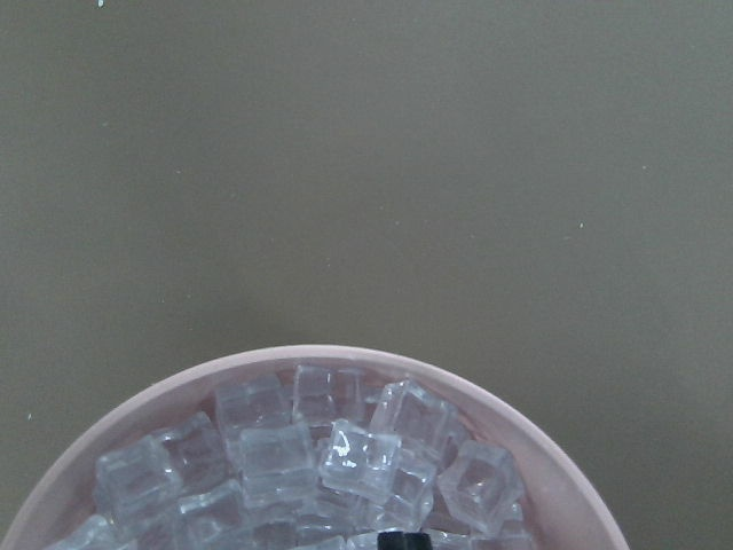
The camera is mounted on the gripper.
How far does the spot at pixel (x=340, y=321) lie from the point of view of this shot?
25.2 centimeters.
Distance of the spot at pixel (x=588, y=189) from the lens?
25.5 centimeters.
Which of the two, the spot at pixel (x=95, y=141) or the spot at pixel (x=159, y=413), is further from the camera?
The spot at pixel (x=95, y=141).
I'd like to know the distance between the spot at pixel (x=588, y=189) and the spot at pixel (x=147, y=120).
21.4 centimeters.
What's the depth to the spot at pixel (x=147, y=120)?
25.7 centimeters.
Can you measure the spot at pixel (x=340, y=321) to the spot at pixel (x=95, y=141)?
14.6 centimeters.
